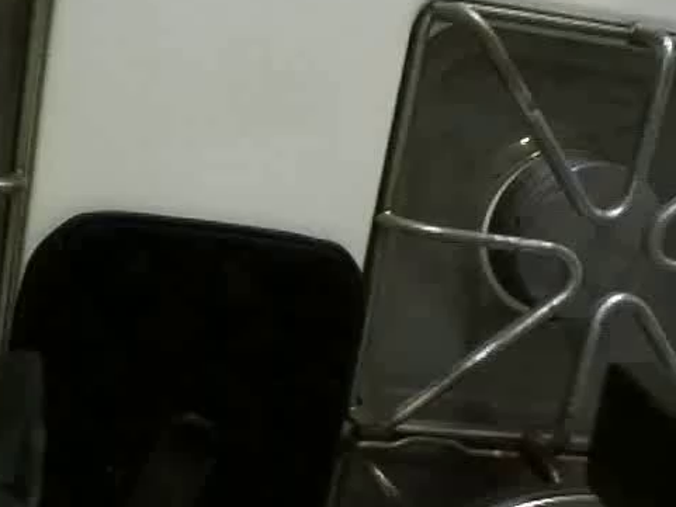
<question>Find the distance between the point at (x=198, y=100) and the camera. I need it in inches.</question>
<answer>Around 18.1 in</answer>
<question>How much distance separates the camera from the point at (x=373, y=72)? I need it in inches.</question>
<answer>Around 19.2 in</answer>
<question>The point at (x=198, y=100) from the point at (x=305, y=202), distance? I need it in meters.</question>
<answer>Around 0.072 m</answer>
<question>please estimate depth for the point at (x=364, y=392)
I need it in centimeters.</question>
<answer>Around 53.3 cm</answer>
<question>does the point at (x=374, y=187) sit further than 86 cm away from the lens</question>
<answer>No</answer>
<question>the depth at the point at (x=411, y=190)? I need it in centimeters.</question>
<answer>Around 51.2 cm</answer>
